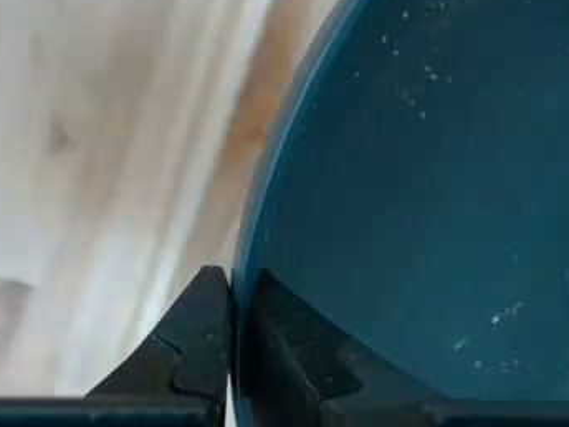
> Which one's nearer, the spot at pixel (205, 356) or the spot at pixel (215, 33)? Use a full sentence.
When the spot at pixel (205, 356) and the spot at pixel (215, 33) are compared by distance to the camera, the closer is the spot at pixel (205, 356).
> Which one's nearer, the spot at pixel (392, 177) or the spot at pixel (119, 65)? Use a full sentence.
When the spot at pixel (392, 177) and the spot at pixel (119, 65) are compared by distance to the camera, the closer is the spot at pixel (392, 177).
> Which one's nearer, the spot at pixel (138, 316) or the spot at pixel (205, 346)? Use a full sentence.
When the spot at pixel (138, 316) and the spot at pixel (205, 346) are compared by distance to the camera, the closer is the spot at pixel (205, 346).
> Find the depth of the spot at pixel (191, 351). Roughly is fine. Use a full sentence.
The distance from the camera to the spot at pixel (191, 351) is 7 centimeters.
